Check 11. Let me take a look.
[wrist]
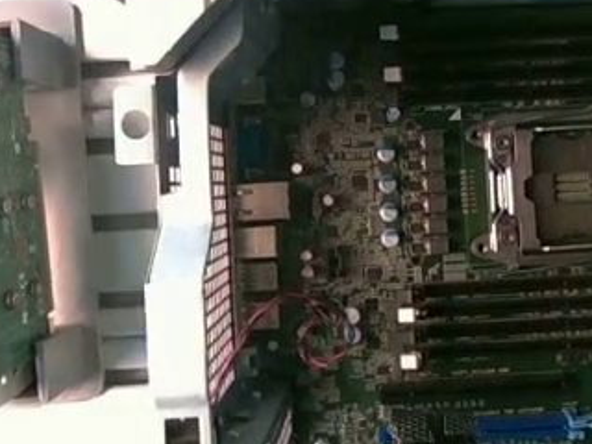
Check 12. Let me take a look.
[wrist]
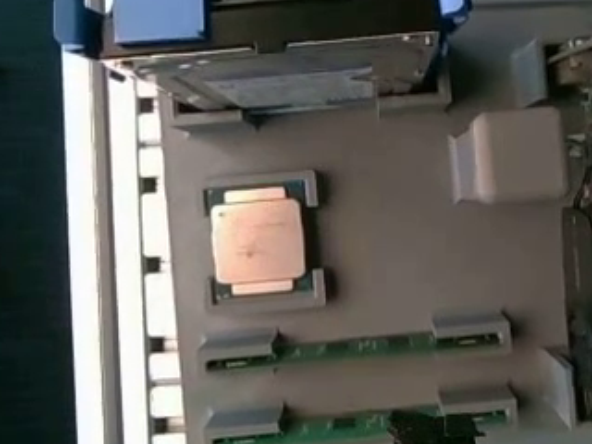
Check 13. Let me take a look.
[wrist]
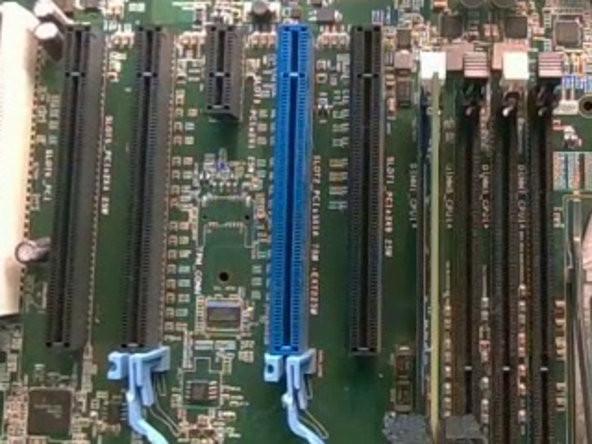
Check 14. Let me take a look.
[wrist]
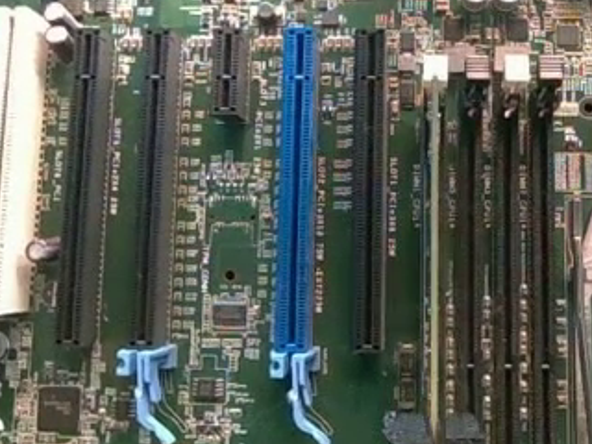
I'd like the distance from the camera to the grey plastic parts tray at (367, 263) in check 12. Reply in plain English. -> The grey plastic parts tray at (367, 263) in check 12 sits 36.0 centimetres from the camera.
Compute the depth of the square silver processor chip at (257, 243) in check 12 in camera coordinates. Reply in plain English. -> Relative to the camera, the square silver processor chip at (257, 243) in check 12 sits at a depth of 35.2 centimetres.
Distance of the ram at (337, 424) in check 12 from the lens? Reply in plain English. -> The range from the camera to the ram at (337, 424) in check 12 is 35.4 centimetres.
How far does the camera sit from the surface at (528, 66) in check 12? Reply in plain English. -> The surface at (528, 66) in check 12 sits 32.5 centimetres from the camera.
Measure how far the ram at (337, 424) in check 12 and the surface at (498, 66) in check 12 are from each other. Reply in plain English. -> In the real scene, the ram at (337, 424) in check 12 and the surface at (498, 66) in check 12 are separated by 19.1 centimetres, point to point.
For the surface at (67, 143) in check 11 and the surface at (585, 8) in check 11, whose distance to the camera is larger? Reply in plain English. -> Given the surface at (67, 143) in check 11 and the surface at (585, 8) in check 11, the farther one from the lens is the surface at (67, 143) in check 11.
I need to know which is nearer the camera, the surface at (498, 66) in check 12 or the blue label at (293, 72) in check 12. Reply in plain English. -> Measured from the camera, the closer of the surface at (498, 66) in check 12 and the blue label at (293, 72) in check 12 is the blue label at (293, 72) in check 12.
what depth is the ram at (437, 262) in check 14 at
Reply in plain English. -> The camera is separated from the ram at (437, 262) in check 14 by 20.4 centimetres.
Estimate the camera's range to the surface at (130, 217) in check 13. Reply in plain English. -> The surface at (130, 217) in check 13 appears at a camera distance of 21.4 centimetres.
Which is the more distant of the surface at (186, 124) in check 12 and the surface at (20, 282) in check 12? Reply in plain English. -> As for the surface at (186, 124) in check 12 and the surface at (20, 282) in check 12, the farther away is the surface at (20, 282) in check 12.
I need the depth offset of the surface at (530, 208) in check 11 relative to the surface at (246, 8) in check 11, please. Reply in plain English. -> The depth gap between the surface at (246, 8) in check 11 and the farther surface at (530, 208) in check 11 is 10.8 centimetres.
